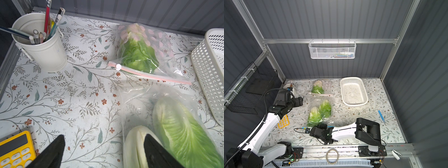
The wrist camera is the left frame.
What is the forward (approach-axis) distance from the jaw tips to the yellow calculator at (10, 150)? Around 0.063 metres
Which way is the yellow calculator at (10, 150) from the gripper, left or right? Left
